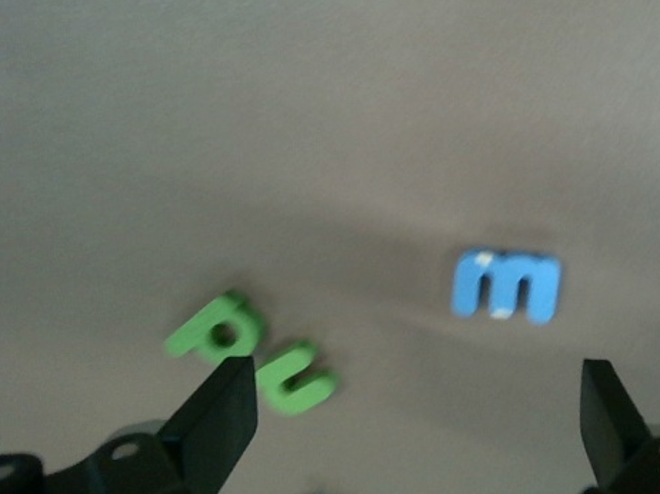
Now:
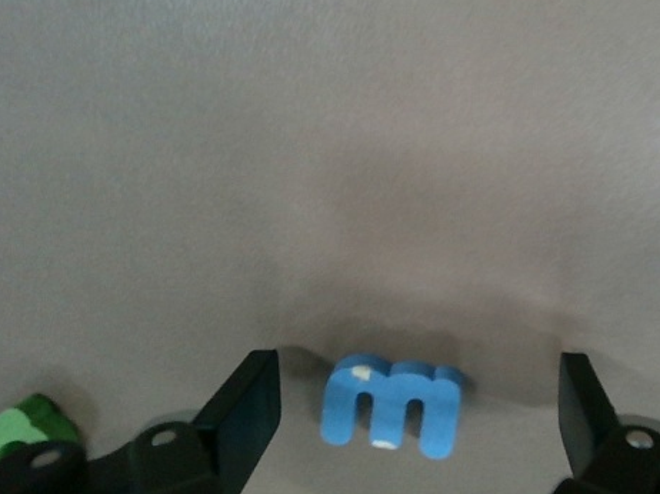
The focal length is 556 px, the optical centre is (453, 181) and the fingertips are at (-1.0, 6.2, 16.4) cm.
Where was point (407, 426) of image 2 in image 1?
[518, 300]
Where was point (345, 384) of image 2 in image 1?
[471, 268]
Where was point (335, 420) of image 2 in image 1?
[463, 297]
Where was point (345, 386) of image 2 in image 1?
[471, 269]
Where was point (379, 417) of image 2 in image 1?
[496, 294]
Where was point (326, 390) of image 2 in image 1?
[457, 273]
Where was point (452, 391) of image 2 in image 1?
[551, 271]
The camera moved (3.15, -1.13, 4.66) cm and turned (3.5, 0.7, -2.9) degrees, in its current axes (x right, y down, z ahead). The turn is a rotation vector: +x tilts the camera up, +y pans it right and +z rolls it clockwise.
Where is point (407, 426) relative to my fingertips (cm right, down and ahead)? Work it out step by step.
Match in image 1: (518, 300)
Lens distortion: small
With the camera's turn undone = (518, 300) rotated by (-3.5, -0.7, 2.9) degrees = (505, 339)
Parallax in x = 505 − 407 = 98 px
Pixels from centre = 505 − 453 = 52 px
Depth = (focal length × move right − pixels from centre × move ahead) / parallax = (556 × 3.15 − 52 × 4.66) / 98 = (1751.4 − 242.32) / 98 = 1509.08 / 98 = 15.4 cm
Right of the camera = (x − centre x) × depth / focal length = (407 − 453) × 15.4 / 556 = -1.3 cm
Down from the camera = (y − centre y) × depth / focal length = (426 − 181) × 15.4 / 556 = 6.8 cm
From the fingertips = (right, down, depth) − fingertips = (-1.3, 6.8, 15.4) − (-1.0, 6.2, 16.4) = (-0.3, 0.6, -1.0) cm
Would closing now pinch that exact spot? yes
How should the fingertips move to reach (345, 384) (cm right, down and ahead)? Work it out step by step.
Match in image 1: (471, 268)
Lens distortion: small
With the camera's turn undone = (471, 268) rotated by (-3.5, -0.7, 2.9) degrees = (459, 304)
Parallax in x = 459 − 345 = 114 px
Pixels from centre = 459 − 453 = 6 px
Depth = (focal length × move right − pixels from centre × move ahead) / parallax = (556 × 3.15 − 6 × 4.66) / 114 = (1751.4 − 27.96) / 114 = 1723.44 / 114 = 15.1 cm
Right of the camera = (x − centre x) × depth / focal length = (345 − 453) × 15.1 / 556 = -2.9 cm
Down from the camera = (y − centre y) × depth / focal length = (384 − 181) × 15.1 / 556 = 5.5 cm
From the fingertips = (right, down, depth) − fingertips = (-2.9, 5.5, 15.1) − (-1.0, 6.2, 16.4) = (-1.9, -0.7, -1.3) cm
Would closing now pinch that exact spot? yes
